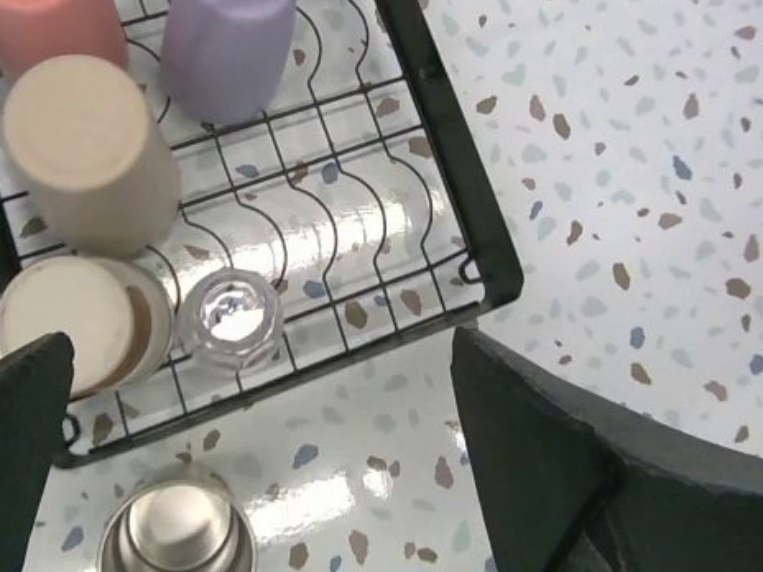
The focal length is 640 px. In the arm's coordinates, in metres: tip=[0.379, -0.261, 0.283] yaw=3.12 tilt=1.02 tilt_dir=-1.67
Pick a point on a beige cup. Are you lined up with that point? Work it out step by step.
Beige cup: pixel (87, 148)
Where the gripper would land if it went straight down: (229, 345)
Gap right in the picture ≈ -0.064 m
Gap up in the picture ≈ 0.081 m
Picture right, in the arm's axes = (cos(yaw), sin(yaw)) = (cos(3.12), sin(3.12)) = (-1.000, 0.022)
Picture up, in the arm's axes = (-sin(yaw), cos(yaw)) = (-0.022, -1.000)
Move = gap right · picture right + gap up · picture up = -0.064 · (-1.000, 0.022) + 0.081 · (-0.022, -1.000) = (0.062, -0.082) m
Goal = tip + move = (0.379, -0.261) + (0.062, -0.082) = (0.441, -0.343) m
Length of the move = √(0.062² + (-0.082)²) = 0.103 m
Lined up (within 0.02 m)? 0.103 ≥ 0.02, so no
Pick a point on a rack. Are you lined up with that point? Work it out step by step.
Rack: pixel (351, 196)
Where the gripper would land if it went straight down: (229, 345)
Gap right in the picture ≈ 0.085 m
Gap up in the picture ≈ 0.102 m
Picture right, in the arm's axes = (cos(yaw), sin(yaw)) = (cos(3.12), sin(3.12)) = (-1.000, 0.022)
Picture up, in the arm's axes = (-sin(yaw), cos(yaw)) = (-0.022, -1.000)
Move = gap right · picture right + gap up · picture up = 0.085 · (-1.000, 0.022) + 0.102 · (-0.022, -1.000) = (-0.087, -0.100) m
Goal = tip + move = (0.379, -0.261) + (-0.087, -0.100) = (0.292, -0.361) m
Length of the move = √((-0.087)² + (-0.100)²) = 0.133 m
Lined up (within 0.02 m)? 0.133 ≥ 0.02, so no
